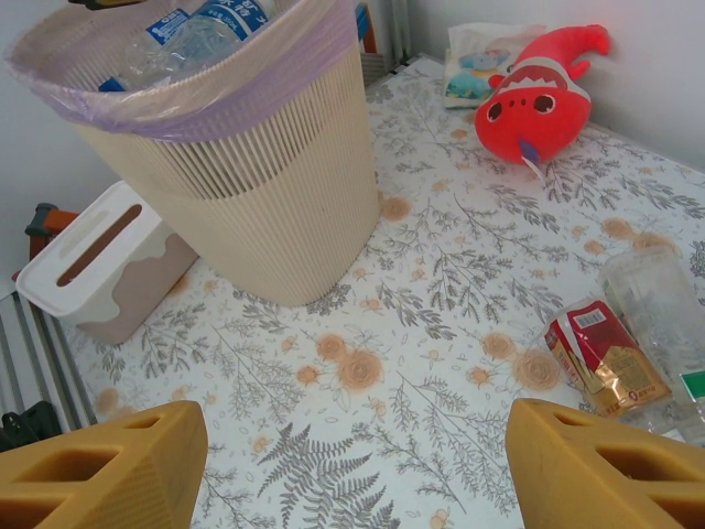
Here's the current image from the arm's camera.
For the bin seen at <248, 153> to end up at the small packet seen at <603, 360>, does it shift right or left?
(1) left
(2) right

(2)

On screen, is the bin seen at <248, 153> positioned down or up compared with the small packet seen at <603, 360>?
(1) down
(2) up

(2)

